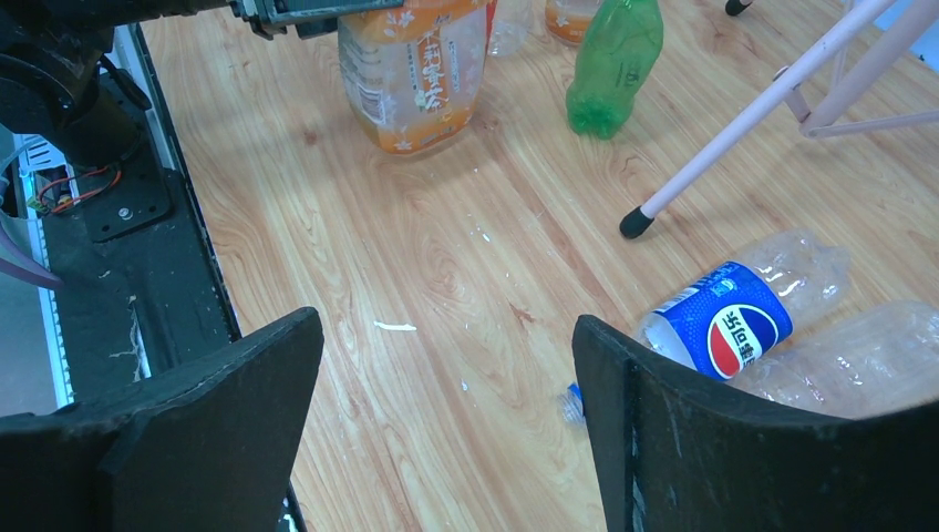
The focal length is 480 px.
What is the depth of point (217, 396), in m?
0.088
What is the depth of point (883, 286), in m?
0.380
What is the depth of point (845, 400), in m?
0.289
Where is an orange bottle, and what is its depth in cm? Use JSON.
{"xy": [412, 47], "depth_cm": 32.8}
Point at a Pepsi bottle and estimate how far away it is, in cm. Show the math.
Position in the image: (774, 288)
Edges: (722, 265), (776, 345)
Apparent span = sqrt((776 - 722)^2 + (345 - 265)^2) = 97 px
Physical span ≈ 6.4 cm
Distance from the camera = focal length * physical span / apparent span = 480 * 6.4 / 97 = 31.7 cm
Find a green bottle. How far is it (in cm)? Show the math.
Position in the image: (620, 47)
Edges: (579, 48), (645, 80)
Apparent span = sqrt((645 - 579)^2 + (80 - 48)^2) = 73 px
Physical span ≈ 5.9 cm
Distance from the camera = focal length * physical span / apparent span = 480 * 5.9 / 73 = 38.8 cm
